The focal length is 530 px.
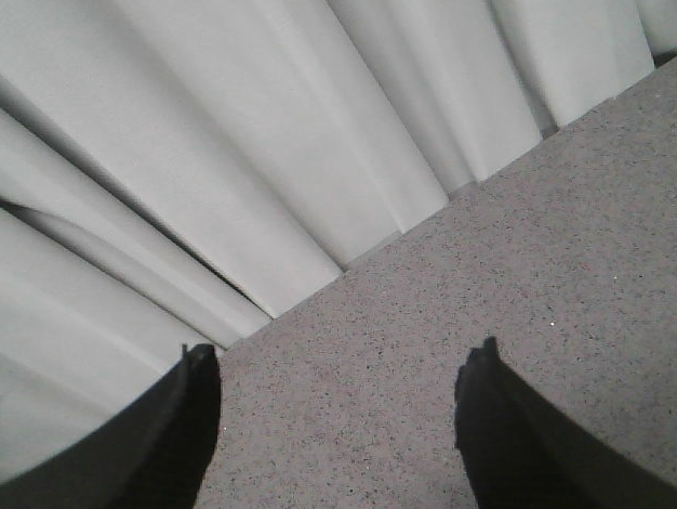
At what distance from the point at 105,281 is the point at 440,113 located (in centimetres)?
38.9

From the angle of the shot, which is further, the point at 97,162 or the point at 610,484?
the point at 97,162

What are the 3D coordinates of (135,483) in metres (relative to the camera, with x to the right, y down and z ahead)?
(-0.026, 0.029, 0.069)

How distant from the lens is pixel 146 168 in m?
0.469

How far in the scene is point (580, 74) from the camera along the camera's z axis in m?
0.584

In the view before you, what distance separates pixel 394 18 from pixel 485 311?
0.972 feet

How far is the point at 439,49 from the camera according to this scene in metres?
0.492

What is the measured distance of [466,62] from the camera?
1.704 feet

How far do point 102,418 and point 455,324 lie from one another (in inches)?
17.28

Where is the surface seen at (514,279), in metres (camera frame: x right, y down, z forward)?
(0.181, 0.026, 0.550)

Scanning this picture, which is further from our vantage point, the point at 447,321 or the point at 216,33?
the point at 447,321

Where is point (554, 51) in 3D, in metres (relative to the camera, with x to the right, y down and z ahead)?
(0.227, -0.213, 0.556)

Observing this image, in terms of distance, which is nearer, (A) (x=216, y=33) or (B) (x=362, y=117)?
(A) (x=216, y=33)

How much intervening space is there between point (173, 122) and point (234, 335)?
29.6 cm

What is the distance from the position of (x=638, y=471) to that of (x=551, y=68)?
58.1cm

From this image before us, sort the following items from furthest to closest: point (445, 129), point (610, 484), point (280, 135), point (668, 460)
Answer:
point (445, 129) → point (280, 135) → point (668, 460) → point (610, 484)

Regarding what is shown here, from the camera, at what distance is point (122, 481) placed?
0.067m

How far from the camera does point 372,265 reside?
0.651 meters

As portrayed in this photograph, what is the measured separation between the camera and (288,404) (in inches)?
23.24

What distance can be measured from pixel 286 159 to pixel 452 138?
0.624 ft

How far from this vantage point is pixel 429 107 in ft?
1.832

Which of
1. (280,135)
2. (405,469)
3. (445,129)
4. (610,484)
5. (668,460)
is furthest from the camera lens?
(445,129)

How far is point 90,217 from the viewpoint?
48.5cm
